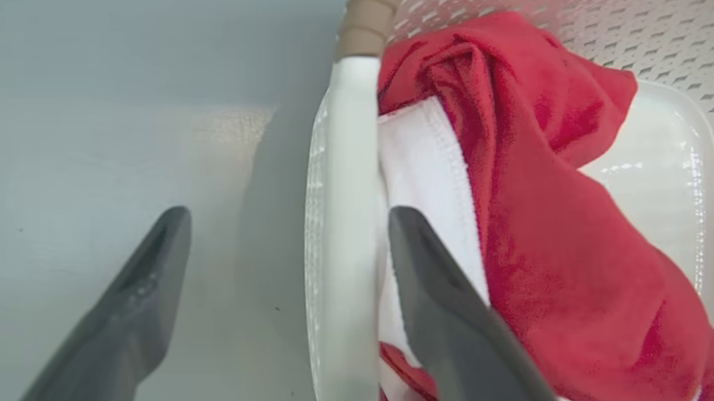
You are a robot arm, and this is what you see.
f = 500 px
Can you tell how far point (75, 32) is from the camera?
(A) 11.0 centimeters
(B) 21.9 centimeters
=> B
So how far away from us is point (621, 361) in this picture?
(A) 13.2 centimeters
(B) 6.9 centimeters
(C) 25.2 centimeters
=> A
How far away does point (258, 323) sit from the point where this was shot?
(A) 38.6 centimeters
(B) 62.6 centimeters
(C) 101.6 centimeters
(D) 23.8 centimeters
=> D
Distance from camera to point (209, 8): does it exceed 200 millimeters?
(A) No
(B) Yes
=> B
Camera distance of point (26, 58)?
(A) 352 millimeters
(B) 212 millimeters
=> B
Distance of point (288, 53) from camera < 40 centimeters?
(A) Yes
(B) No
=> A
